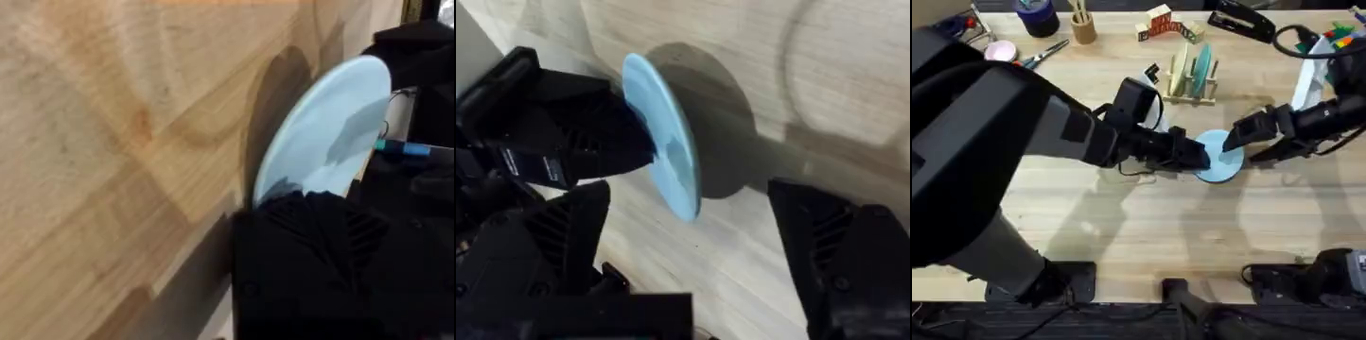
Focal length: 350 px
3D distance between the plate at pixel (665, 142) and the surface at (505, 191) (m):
0.399
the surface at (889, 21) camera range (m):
0.140
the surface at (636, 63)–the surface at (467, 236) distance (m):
0.418
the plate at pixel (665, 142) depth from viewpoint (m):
0.225
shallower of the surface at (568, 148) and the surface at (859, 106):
surface at (859, 106)
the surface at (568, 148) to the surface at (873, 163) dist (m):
0.174
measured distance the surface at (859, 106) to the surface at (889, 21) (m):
0.038
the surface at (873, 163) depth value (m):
0.168
